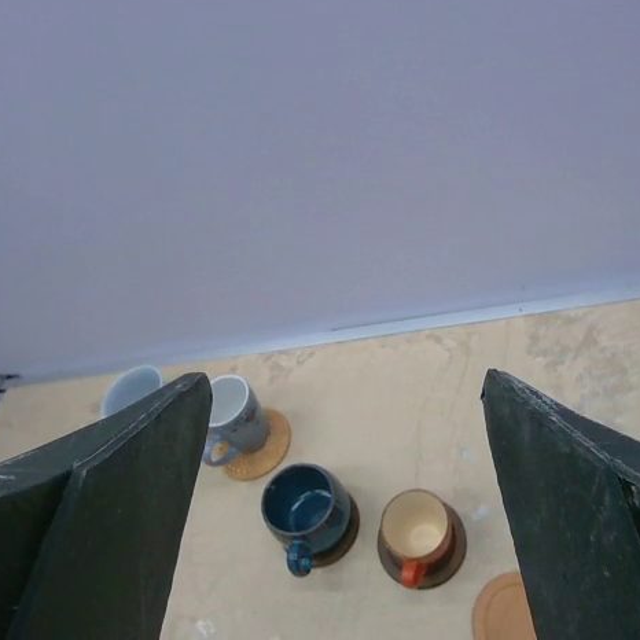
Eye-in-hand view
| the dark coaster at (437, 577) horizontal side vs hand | right |
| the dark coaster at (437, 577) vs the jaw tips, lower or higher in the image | lower |
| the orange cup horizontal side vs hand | right |
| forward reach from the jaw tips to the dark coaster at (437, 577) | 6 cm |
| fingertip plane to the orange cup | 9 cm |
